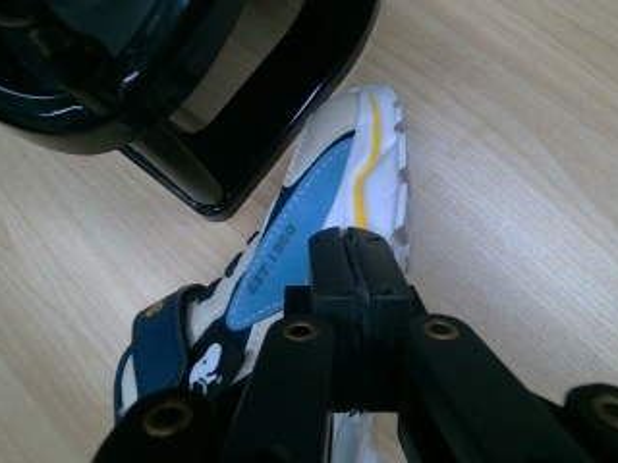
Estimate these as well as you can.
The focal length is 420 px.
Range to the spot at (80, 338)? Use a full sentence. The distance between the camera and the spot at (80, 338) comes out to 21.6 cm.
Can you tell how far the spot at (14, 429) is from the camera? Use a full sentence. The spot at (14, 429) lies at roughly 20.9 cm from the camera.
How far apart are the spot at (89, 352) and the spot at (543, 355) in real space, point to point? Use a full sentence. The distance from the spot at (89, 352) to the spot at (543, 355) is 22.0 cm.
